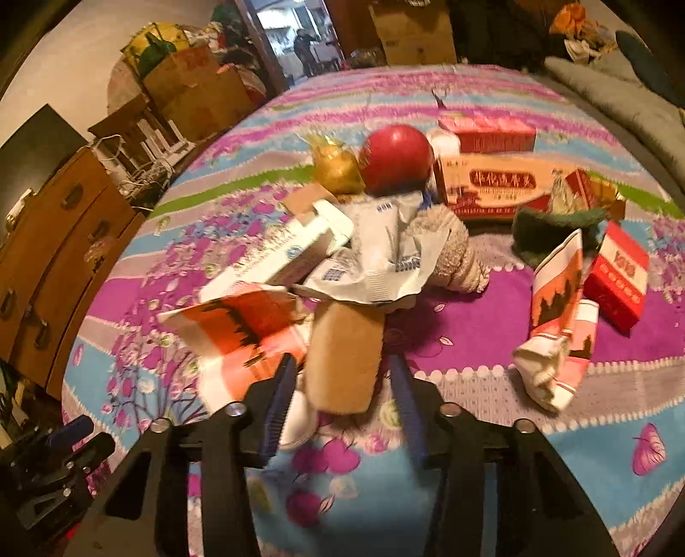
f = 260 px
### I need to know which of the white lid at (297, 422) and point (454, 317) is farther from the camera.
Farther: point (454, 317)

